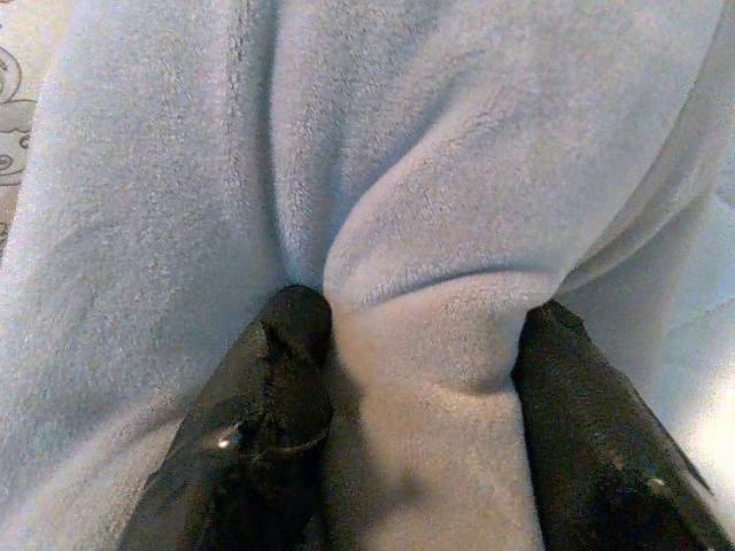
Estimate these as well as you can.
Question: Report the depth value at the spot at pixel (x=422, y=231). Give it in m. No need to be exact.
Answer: 0.07 m

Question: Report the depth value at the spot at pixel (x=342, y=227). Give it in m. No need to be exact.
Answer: 0.08 m

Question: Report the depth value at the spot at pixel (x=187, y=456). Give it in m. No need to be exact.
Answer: 0.06 m

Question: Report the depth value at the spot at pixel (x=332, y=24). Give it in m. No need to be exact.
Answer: 0.07 m

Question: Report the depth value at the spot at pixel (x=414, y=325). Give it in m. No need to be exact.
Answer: 0.07 m

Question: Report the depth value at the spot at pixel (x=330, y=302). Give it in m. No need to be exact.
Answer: 0.09 m

